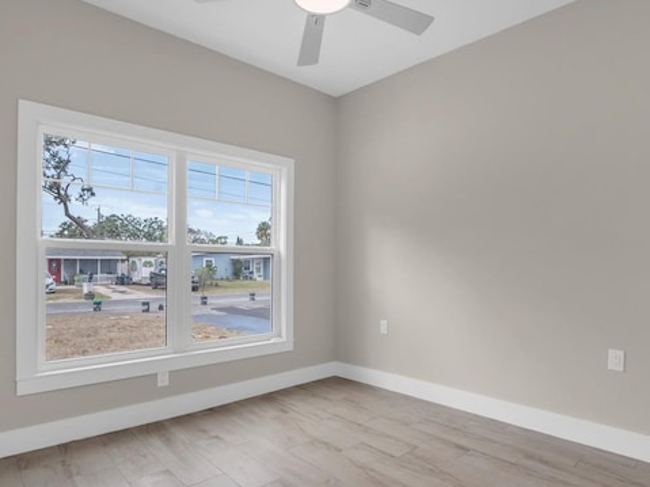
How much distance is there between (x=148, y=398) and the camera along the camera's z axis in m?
3.12

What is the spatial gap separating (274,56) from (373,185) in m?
1.37

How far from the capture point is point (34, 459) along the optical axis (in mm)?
2516

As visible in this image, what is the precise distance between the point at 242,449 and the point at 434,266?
1.97m

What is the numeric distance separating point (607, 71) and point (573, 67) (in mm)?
213

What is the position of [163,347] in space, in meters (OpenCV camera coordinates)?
(-1.20, 0.78, 3.29)

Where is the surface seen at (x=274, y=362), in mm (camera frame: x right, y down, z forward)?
(-441, 1065, 3859)

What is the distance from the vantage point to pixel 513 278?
9.83 feet

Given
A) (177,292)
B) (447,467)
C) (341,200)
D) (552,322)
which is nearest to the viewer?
(447,467)

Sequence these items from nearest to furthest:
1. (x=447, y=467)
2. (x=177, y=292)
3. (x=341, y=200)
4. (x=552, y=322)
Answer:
(x=447, y=467)
(x=552, y=322)
(x=177, y=292)
(x=341, y=200)

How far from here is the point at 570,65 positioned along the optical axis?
2.77 meters

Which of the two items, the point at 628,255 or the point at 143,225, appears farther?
the point at 143,225

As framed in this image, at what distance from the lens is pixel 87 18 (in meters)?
2.94

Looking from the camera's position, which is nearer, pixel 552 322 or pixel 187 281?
pixel 552 322

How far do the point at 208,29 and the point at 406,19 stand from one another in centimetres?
158

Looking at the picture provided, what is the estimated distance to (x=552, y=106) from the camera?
9.34 ft

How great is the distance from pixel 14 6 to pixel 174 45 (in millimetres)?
956

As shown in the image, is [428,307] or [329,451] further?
[428,307]

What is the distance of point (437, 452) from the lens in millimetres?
2532

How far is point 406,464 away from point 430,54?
3015mm

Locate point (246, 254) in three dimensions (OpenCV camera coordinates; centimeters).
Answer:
(-68, 10, 384)

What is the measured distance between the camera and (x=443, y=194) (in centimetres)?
349

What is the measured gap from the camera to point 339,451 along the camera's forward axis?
8.48ft
